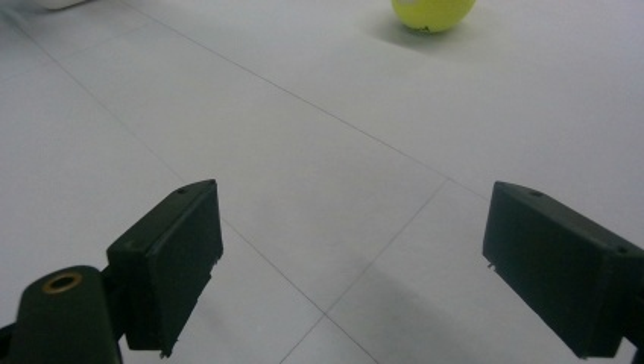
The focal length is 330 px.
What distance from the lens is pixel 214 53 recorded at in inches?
10.49

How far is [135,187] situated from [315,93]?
124 millimetres

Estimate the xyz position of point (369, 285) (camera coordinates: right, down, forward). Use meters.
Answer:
(0.020, 0.043, 0.136)

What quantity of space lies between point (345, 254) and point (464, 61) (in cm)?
17.9

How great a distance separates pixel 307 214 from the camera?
0.527 feet

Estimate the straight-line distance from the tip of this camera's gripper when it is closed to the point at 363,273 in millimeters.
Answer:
43

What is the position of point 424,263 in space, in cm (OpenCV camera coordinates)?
(4.4, 3.5, 14.1)

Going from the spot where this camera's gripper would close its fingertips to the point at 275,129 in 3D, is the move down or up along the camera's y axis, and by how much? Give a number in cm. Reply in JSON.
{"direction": "up", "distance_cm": 3.8}

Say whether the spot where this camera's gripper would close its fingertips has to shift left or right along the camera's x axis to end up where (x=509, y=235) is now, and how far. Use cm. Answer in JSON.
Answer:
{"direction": "right", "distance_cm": 4.1}

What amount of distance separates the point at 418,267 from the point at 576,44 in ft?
0.766

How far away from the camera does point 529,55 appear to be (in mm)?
242

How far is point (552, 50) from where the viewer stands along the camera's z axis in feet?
0.802

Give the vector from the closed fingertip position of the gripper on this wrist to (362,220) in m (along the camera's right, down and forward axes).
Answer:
(0.010, 0.012, 0.044)

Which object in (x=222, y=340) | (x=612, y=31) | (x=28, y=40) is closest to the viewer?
(x=222, y=340)

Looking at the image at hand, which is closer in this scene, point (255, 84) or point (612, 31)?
point (255, 84)

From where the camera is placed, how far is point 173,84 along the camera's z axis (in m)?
0.240

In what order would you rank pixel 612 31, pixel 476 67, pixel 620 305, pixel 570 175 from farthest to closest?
pixel 612 31 → pixel 476 67 → pixel 570 175 → pixel 620 305

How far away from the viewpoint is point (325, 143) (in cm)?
19.2

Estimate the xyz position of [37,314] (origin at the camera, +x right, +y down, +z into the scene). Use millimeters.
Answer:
(-46, 21, 53)

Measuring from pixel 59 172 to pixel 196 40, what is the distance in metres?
0.156

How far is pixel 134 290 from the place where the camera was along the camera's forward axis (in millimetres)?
64

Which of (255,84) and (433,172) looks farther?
(255,84)

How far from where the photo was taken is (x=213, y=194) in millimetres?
92

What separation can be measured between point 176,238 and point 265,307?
72 mm

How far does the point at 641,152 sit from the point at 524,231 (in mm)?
154

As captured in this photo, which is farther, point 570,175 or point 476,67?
point 476,67

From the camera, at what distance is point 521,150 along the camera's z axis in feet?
0.590
